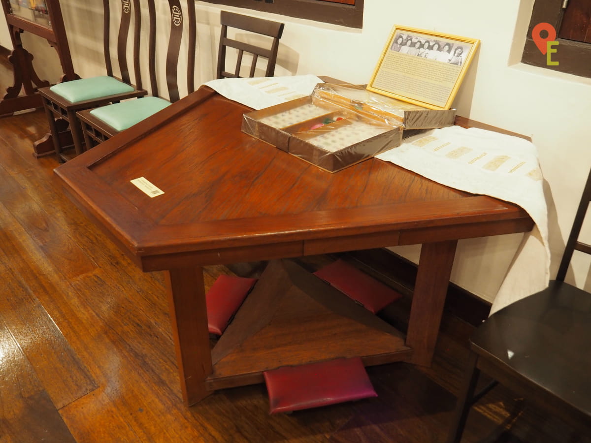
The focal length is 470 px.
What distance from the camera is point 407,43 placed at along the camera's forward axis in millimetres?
1489

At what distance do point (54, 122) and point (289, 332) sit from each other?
84.6 inches

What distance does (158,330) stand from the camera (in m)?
1.71

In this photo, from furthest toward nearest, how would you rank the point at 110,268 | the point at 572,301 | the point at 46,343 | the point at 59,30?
the point at 59,30 → the point at 110,268 → the point at 46,343 → the point at 572,301

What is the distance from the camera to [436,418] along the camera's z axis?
142 cm

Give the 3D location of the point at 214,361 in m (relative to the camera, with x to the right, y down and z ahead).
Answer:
(-0.25, 0.43, 1.44)

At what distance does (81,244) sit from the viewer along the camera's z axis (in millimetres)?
2170

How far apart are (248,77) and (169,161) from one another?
1.28 metres

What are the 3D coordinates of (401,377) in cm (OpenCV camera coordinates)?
(35, 51, 155)

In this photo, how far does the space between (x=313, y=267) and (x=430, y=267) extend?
0.78m

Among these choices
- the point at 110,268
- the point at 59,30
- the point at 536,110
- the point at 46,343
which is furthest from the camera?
the point at 59,30

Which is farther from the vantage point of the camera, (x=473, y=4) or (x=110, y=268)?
(x=110, y=268)

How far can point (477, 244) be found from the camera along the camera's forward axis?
1.66 meters

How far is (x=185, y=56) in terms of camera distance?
2.61m

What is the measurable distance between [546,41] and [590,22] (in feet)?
0.37

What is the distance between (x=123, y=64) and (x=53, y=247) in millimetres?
1163

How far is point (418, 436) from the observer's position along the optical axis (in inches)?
53.8

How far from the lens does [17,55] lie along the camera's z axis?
3.34 metres

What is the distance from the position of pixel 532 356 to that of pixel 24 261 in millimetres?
1986

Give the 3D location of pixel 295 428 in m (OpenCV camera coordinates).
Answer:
(0.00, 0.61, 1.38)

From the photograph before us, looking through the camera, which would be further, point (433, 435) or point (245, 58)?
point (245, 58)

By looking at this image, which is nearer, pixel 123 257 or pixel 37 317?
pixel 37 317

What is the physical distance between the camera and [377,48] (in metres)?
1.69
